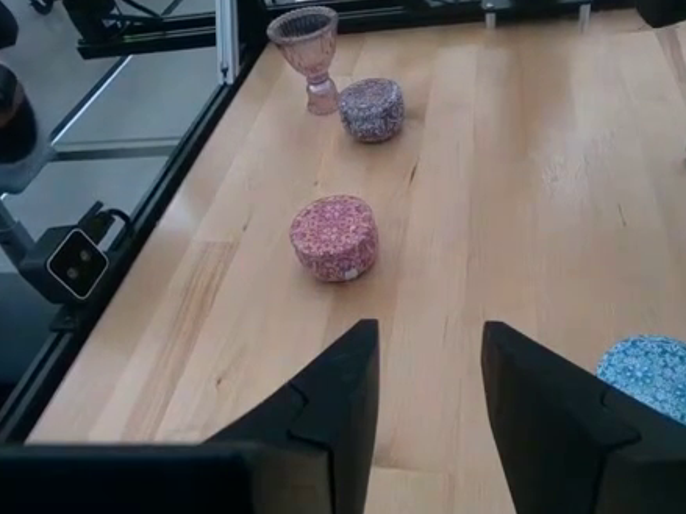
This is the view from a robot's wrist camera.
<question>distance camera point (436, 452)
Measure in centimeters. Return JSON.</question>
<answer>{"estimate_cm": 28.0}</answer>
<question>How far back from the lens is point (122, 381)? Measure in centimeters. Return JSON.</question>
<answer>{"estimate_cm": 36.4}</answer>
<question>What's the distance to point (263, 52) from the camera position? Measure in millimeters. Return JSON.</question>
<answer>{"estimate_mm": 679}</answer>
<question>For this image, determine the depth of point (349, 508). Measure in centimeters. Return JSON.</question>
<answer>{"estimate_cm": 7.3}</answer>
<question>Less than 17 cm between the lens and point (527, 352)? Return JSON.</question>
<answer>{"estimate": true}</answer>
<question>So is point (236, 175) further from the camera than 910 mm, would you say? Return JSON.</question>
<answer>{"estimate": false}</answer>
